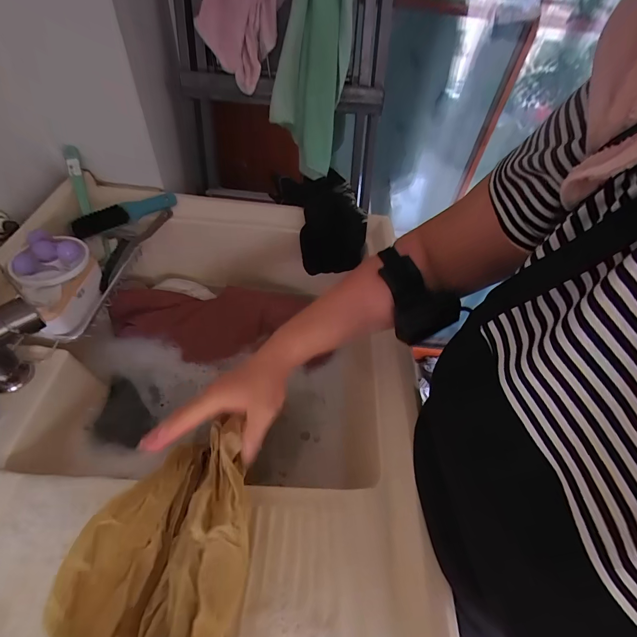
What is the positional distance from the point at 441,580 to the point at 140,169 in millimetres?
1017

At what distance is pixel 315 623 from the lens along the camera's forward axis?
0.306 m

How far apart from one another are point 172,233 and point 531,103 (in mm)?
2604

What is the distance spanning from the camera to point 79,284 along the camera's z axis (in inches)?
19.06

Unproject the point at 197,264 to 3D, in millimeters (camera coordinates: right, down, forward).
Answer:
(-237, -106, 687)

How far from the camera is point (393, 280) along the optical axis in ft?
1.198

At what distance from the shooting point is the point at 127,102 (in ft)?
2.130

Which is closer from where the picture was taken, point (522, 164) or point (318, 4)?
point (522, 164)

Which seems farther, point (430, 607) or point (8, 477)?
point (8, 477)

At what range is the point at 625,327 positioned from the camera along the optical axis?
0.172 metres

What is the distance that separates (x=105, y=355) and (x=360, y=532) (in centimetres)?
48.2

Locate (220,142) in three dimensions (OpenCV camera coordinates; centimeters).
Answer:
(-22.1, -39.9, 79.4)

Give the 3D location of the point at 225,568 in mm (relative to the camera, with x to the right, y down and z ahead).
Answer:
(-76, 205, 286)

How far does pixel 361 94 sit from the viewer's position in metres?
0.592

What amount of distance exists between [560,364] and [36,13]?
0.745 meters

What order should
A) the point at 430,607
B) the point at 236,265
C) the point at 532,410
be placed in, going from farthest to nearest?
the point at 236,265, the point at 430,607, the point at 532,410

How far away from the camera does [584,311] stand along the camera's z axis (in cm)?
18.4

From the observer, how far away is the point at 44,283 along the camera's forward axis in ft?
1.493

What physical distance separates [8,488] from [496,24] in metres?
2.616

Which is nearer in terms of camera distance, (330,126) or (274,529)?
(274,529)

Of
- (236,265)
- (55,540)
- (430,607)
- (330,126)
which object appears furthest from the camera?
(330,126)

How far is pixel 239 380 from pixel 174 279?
404 mm

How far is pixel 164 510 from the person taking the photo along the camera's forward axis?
12.79 inches
